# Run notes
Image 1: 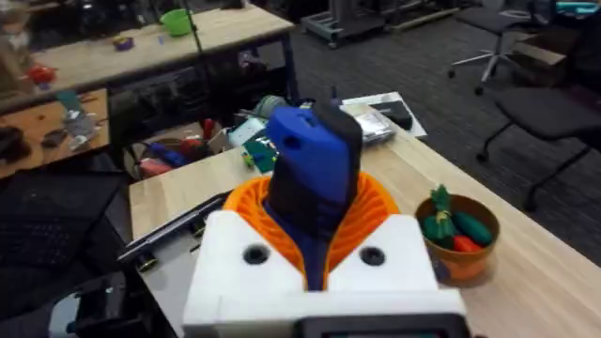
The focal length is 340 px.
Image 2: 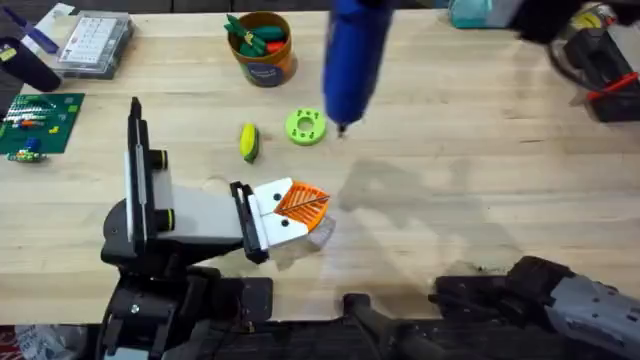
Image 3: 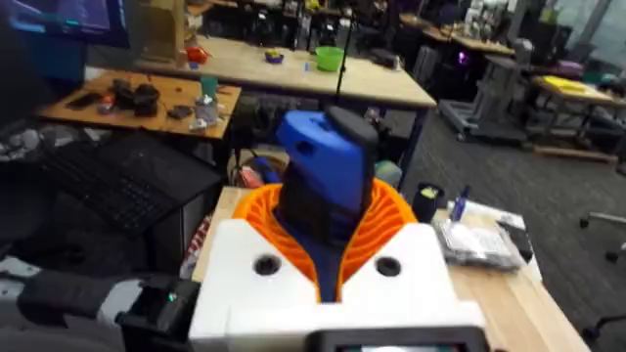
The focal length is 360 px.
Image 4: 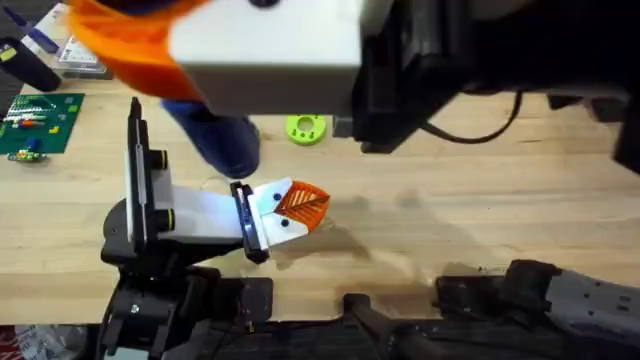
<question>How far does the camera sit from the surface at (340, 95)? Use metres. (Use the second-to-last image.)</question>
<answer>2.26 meters</answer>
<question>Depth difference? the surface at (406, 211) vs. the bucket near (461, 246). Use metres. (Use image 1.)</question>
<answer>0.16 meters</answer>
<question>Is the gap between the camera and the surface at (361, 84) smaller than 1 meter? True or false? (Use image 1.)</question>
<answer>false</answer>
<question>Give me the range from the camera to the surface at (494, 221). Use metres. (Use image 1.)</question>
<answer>0.59 meters</answer>
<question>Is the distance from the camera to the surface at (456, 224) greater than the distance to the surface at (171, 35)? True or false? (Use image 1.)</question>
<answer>false</answer>
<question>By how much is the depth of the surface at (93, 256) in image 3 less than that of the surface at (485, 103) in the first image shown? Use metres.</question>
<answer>0.83 meters</answer>
